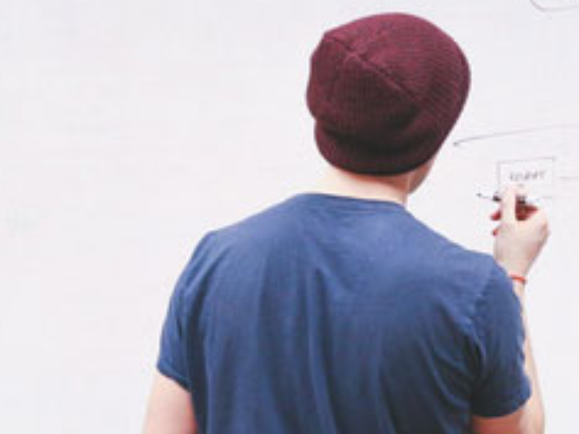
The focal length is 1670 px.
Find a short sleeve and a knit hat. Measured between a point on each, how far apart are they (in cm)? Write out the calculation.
Short sleeve: pixel (185, 324), depth ≈ 238.5 cm
Knit hat: pixel (386, 91), depth ≈ 235.0 cm
Difference in the image plane ≈ 44.0 cm
Depth difference = 238.5 − 235.0 = 3.5 cm
Total distance = √(difference in the image plane² + depth difference²) = √(44.0² + 3.5²) = 44.1 cm
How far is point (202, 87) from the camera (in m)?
3.514
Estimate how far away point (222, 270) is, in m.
2.352
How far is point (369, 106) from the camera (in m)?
2.355
